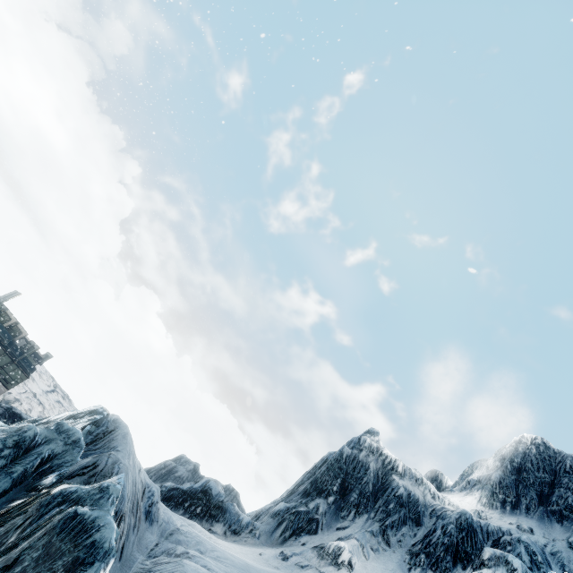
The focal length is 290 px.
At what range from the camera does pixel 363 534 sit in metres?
16.0

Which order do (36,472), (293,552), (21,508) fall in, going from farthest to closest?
(293,552), (36,472), (21,508)

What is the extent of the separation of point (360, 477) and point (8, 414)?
2532 centimetres

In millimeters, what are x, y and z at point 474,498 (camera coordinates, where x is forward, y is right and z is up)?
(21734, 14229, -16063)

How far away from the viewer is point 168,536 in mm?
9023

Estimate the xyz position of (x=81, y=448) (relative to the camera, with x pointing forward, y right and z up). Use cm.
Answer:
(650, -466, -367)

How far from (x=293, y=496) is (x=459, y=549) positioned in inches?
390

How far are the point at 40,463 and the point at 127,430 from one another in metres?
2.67

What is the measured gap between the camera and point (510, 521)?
62.4 feet

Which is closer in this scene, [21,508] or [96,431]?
[21,508]

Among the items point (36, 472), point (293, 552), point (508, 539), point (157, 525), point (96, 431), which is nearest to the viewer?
point (36, 472)

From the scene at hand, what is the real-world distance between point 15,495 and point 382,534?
722 inches

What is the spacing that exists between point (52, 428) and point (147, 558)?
14.4 ft

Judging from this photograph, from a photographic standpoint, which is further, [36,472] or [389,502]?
[389,502]

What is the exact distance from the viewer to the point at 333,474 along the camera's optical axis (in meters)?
20.2

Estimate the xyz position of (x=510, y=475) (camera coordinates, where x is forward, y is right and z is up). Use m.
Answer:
(23.06, 18.05, -15.24)

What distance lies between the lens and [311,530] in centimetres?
1616

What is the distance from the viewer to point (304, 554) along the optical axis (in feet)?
46.6

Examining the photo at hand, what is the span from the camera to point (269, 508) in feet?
62.1

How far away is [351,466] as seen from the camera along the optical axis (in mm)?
21125

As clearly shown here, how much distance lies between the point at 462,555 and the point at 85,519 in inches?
737

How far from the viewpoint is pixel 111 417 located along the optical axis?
8.18m

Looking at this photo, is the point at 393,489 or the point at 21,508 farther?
the point at 393,489
